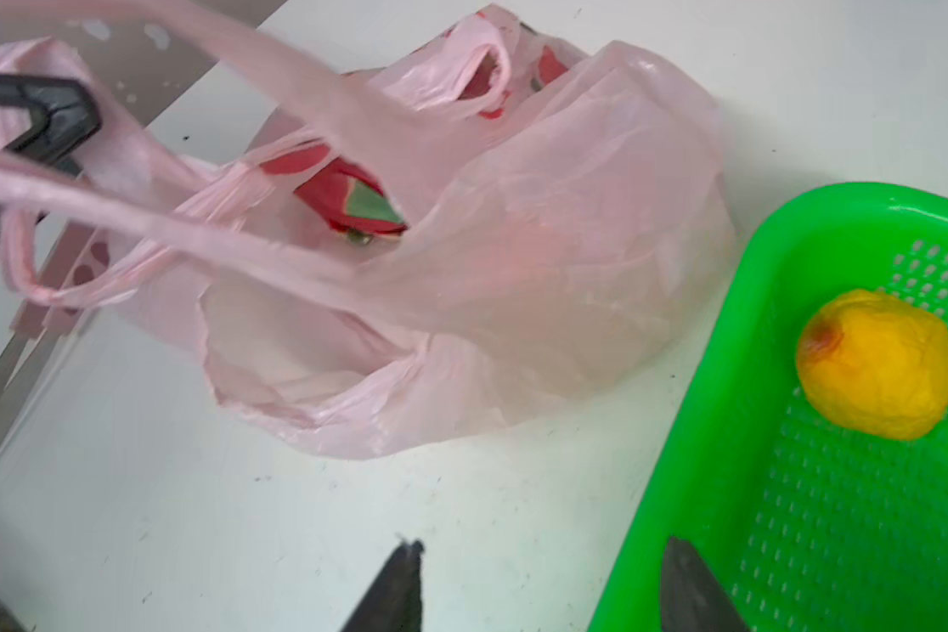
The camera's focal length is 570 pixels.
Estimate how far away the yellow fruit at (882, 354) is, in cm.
26.4
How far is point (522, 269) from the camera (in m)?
0.198
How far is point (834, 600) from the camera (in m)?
0.277
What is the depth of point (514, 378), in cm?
23.2
